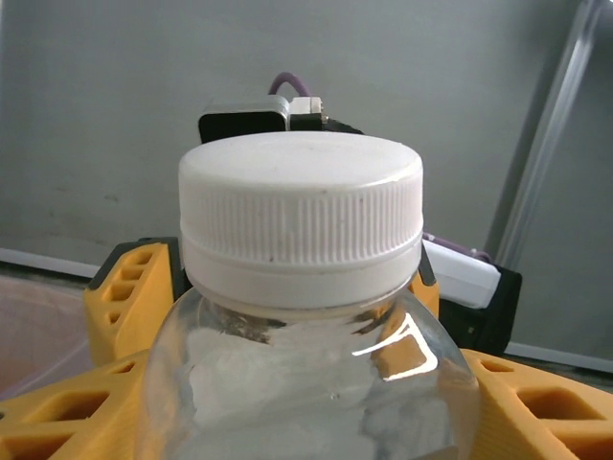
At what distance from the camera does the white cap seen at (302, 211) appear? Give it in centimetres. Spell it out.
Six centimetres.
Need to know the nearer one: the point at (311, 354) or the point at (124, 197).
The point at (311, 354).
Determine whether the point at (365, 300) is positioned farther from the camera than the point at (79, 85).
No.
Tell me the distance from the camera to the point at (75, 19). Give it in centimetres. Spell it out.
Seventy centimetres.
